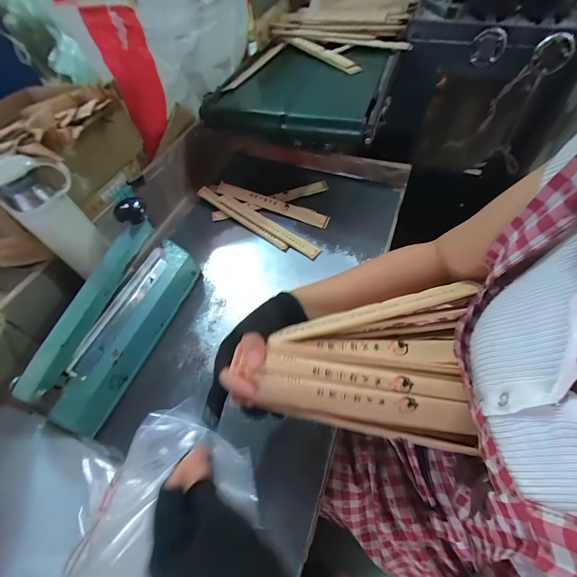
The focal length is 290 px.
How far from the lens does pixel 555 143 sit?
2.080 ft

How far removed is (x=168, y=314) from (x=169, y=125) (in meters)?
0.413

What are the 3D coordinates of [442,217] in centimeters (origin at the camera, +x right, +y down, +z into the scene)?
(52.9, -24.1, 100.5)

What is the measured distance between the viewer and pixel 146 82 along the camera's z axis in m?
0.531

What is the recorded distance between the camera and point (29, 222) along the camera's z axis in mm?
366

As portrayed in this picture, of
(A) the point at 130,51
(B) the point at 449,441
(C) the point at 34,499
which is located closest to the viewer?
(B) the point at 449,441

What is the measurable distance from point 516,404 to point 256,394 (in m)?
0.203

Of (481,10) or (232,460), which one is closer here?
(232,460)

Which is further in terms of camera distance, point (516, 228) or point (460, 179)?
point (460, 179)

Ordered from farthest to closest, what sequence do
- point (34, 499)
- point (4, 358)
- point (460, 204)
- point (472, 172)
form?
point (460, 204) → point (472, 172) → point (4, 358) → point (34, 499)

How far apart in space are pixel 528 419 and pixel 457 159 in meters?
0.878

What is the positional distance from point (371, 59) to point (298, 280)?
527 millimetres

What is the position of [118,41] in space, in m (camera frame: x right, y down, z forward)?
(-0.277, -0.399, 0.467)

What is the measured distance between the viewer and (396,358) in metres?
0.294

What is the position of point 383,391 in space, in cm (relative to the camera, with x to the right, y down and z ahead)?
(9.2, 10.0, 27.9)

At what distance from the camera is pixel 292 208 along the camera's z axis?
616mm

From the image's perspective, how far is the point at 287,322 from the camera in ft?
1.149

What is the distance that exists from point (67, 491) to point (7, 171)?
1.257 feet

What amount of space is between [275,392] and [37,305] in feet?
1.333

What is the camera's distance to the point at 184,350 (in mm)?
463

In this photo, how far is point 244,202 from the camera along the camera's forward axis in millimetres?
633

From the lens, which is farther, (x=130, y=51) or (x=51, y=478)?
(x=130, y=51)

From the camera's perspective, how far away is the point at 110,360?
1.288 ft
